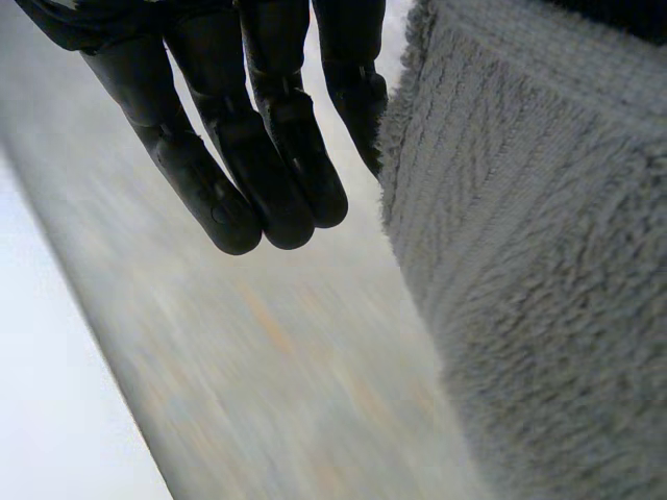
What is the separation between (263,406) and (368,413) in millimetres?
134

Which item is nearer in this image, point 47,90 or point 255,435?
point 255,435

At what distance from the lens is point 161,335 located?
1.883 ft

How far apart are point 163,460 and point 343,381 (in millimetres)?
255

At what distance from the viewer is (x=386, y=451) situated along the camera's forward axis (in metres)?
0.483

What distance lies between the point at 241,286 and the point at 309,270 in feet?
0.326

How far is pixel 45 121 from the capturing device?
73.6cm

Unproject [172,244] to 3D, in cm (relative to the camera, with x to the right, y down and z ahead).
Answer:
(-24.5, -1.4, 61.6)

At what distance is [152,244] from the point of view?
2.049ft

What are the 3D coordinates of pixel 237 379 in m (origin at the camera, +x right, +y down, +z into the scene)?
(-0.128, 0.166, 0.535)

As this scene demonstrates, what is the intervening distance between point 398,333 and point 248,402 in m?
0.212

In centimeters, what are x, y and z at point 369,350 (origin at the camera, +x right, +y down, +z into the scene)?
(4.4, 12.2, 51.3)

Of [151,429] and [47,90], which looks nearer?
[151,429]

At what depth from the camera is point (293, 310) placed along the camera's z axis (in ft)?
1.788

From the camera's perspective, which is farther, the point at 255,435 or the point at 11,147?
the point at 11,147

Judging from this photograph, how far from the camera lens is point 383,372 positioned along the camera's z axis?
50.4 cm

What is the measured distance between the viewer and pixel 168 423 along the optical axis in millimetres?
534

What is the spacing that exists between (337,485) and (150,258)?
0.412 metres

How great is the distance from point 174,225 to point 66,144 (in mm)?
286

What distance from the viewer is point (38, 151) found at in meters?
0.720

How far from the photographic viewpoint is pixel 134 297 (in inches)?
23.70
